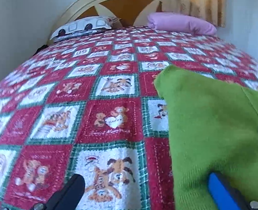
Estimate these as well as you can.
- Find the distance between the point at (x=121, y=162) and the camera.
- Depth: 150 mm.
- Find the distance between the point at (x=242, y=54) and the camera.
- Depth: 612 mm.
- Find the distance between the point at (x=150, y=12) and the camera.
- Depth: 1341 mm.
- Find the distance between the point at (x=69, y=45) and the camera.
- Depth: 829 mm.
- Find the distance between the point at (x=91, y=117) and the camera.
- Depth: 216 mm.
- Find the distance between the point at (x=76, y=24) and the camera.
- Depth: 1136 mm.
